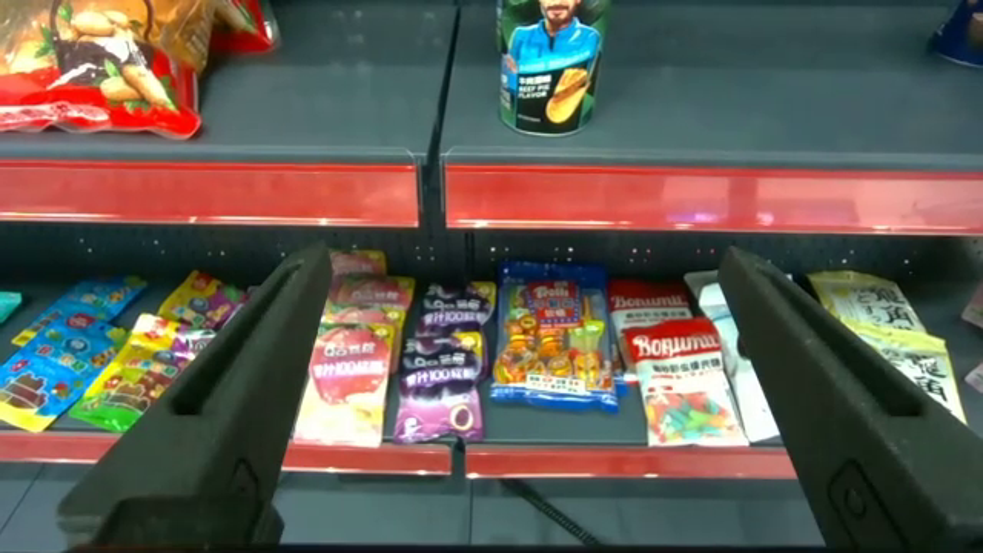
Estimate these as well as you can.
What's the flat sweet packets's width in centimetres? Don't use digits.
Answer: fifteen centimetres
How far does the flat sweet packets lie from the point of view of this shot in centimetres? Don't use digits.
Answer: sixty-five centimetres
